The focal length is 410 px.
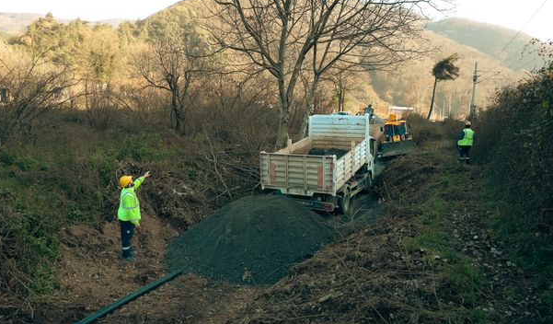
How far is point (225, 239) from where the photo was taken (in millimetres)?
8235

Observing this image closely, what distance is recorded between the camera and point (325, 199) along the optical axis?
10.9 meters

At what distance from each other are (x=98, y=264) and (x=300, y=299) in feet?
14.0

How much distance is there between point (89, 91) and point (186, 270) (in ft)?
39.7

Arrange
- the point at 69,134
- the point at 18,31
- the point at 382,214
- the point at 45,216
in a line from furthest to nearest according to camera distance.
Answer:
the point at 18,31, the point at 69,134, the point at 382,214, the point at 45,216

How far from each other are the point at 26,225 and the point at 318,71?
11.6 m

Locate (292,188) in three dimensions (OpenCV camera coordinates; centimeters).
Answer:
(42, 70, 1092)

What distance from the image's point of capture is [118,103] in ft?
56.1

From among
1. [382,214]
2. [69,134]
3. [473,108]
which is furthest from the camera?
[473,108]

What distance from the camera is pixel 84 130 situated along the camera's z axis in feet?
47.0

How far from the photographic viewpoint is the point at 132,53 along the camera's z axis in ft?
88.7

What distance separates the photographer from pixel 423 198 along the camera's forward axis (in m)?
10.2

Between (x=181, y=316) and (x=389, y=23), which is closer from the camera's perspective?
(x=181, y=316)

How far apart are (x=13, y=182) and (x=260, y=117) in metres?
10.8

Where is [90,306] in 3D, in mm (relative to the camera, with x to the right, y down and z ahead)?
(-2857, 2228, 6276)

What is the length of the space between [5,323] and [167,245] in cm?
396

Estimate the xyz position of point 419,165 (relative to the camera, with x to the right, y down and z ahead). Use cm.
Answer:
(477, 11, 1380)

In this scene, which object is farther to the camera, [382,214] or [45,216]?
[382,214]

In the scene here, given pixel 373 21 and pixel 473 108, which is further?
pixel 473 108

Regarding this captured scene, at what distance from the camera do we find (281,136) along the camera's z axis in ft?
47.1

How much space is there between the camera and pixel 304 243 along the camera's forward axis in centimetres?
844

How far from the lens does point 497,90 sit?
16011mm

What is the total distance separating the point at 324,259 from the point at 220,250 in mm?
2263
